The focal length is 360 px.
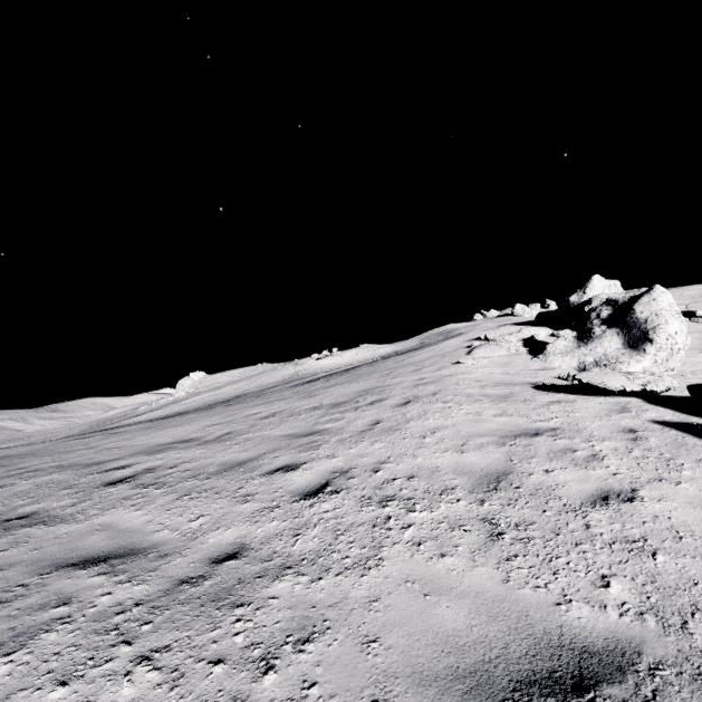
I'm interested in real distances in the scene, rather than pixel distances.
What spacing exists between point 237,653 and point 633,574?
9.30 feet

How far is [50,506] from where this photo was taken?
18.4 feet

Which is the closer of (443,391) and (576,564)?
(576,564)

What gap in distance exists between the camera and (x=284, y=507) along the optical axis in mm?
4295

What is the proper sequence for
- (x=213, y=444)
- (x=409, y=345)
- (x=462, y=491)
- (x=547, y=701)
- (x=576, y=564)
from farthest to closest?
(x=409, y=345) > (x=213, y=444) > (x=462, y=491) > (x=576, y=564) > (x=547, y=701)

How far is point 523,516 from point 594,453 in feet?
6.44

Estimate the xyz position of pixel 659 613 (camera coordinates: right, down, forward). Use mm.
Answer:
(1964, 1679, 2273)

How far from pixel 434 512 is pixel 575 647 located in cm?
174

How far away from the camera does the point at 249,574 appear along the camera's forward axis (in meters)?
3.12

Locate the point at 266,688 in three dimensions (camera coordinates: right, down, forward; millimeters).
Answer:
(-477, 1901, 1998)

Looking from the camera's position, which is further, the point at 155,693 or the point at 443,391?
the point at 443,391

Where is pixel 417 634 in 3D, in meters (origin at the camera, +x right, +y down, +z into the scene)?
(0.43, 1.83, 2.28)

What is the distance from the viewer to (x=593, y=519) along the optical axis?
132 inches

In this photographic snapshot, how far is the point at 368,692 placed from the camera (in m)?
1.92

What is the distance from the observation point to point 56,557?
3805 mm

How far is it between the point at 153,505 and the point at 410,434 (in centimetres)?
398

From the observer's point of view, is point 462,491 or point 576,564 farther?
point 462,491

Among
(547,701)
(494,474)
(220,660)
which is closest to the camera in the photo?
(547,701)

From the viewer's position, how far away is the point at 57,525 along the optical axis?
4.75 metres

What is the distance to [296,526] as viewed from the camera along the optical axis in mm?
3844

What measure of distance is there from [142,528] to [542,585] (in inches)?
171

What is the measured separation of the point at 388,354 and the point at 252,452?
40386mm

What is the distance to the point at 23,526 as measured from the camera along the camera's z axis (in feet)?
15.9
